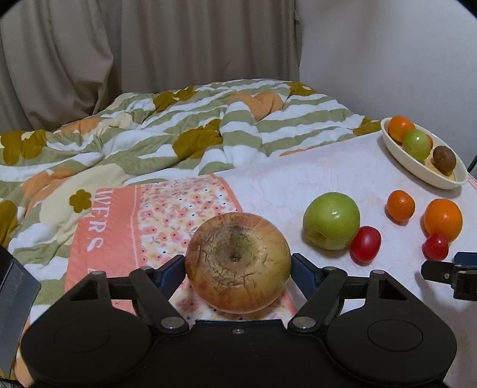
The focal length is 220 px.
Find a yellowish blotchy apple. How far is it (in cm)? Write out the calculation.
Pixel: (237, 256)
Edge pixels: (186, 255), (290, 270)
Apparent size = √((290 − 186)² + (270 − 255)²) = 105 px
Physical size ≈ 6.6 cm
Depth = focal length × physical size / apparent size = 220 × 6.6 / 105 = 13.8 cm
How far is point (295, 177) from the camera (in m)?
0.26
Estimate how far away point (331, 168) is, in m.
0.28
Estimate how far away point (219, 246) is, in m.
0.13
